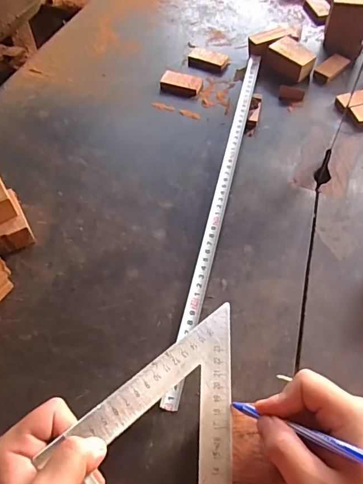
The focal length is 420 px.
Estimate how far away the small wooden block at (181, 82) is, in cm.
58.6
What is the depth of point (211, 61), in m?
0.609
